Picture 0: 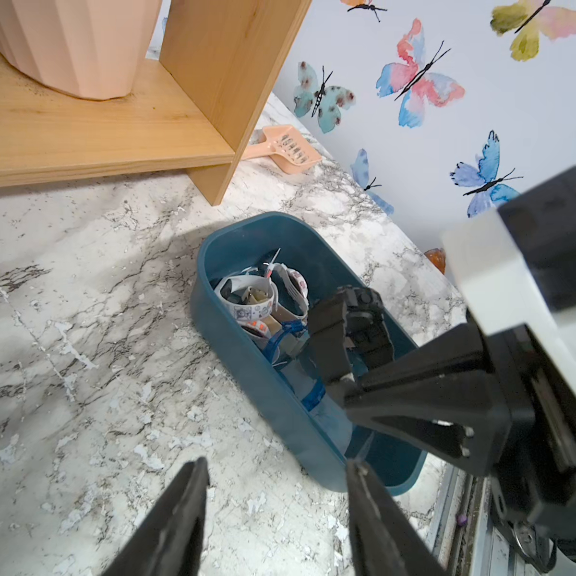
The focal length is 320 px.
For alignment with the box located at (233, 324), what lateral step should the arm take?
Left: 2.9 cm
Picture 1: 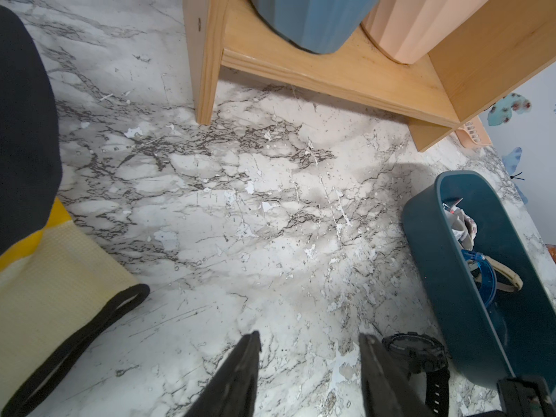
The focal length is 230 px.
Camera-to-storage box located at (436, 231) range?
26.1 cm
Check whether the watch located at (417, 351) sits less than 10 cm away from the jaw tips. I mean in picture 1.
No
